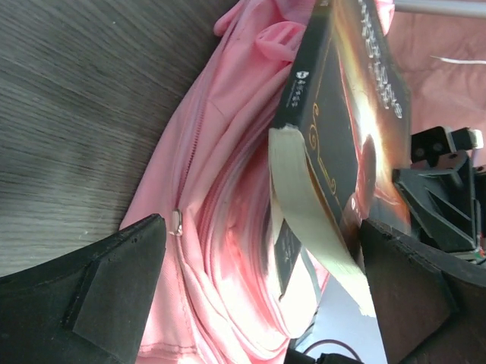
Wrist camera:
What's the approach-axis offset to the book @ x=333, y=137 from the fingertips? 1.8 cm.
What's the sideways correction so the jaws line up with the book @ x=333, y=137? 2.9 cm to the right.
